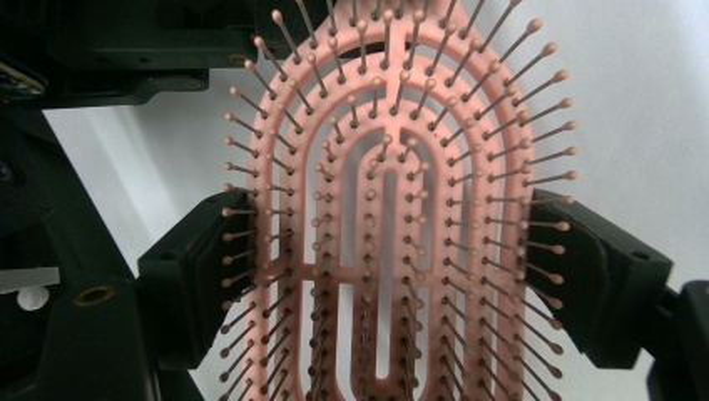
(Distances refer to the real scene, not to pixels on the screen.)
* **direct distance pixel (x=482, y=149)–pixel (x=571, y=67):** 65 millimeters
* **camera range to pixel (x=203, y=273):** 65 millimeters
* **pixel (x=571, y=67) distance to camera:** 115 millimeters
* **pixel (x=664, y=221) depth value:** 118 millimeters
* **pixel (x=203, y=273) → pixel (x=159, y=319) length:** 10 millimeters
